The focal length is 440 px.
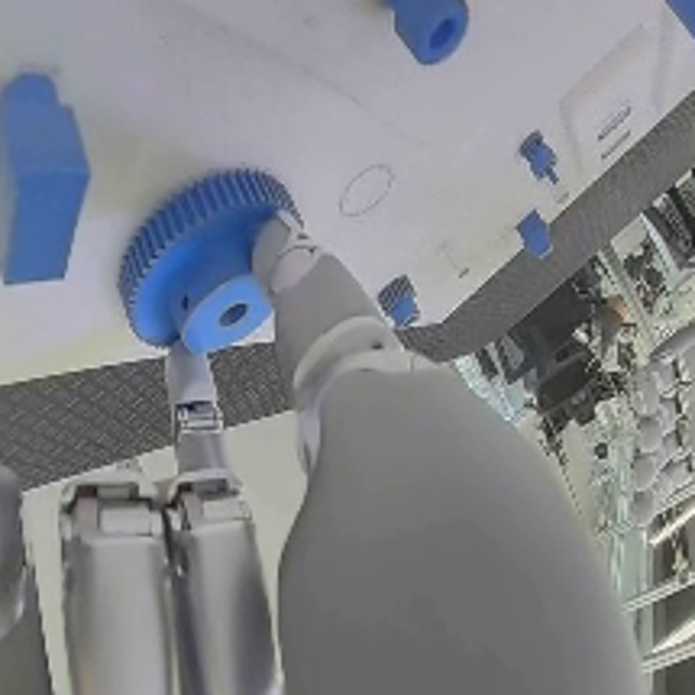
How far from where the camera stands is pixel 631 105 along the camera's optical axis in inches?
8.65

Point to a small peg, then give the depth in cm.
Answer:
(421, 11), 7.7 cm

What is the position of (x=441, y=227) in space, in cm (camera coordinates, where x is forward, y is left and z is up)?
(24.0, -5.2, 5.3)

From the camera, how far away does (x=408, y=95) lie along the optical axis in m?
0.136

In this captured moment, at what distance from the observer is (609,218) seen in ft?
1.651

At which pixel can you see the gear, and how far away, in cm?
(205, 256), 11.9 cm

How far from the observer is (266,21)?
0.272ft

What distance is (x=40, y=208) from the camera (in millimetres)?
59

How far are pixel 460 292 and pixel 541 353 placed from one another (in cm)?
163.8

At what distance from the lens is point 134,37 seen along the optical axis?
0.072 m

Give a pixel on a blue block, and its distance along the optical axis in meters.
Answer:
[37, 172], 0.055 meters

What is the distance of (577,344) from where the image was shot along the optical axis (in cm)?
174.3

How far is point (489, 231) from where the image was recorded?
0.950ft

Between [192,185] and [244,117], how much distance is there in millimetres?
21

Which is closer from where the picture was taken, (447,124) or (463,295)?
(447,124)

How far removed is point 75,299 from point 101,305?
11mm

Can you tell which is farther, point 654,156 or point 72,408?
point 654,156

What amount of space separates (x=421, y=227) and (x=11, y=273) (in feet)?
0.636

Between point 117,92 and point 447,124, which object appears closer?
point 117,92

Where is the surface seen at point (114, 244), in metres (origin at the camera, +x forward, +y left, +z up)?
(0.111, 0.064, 0.025)
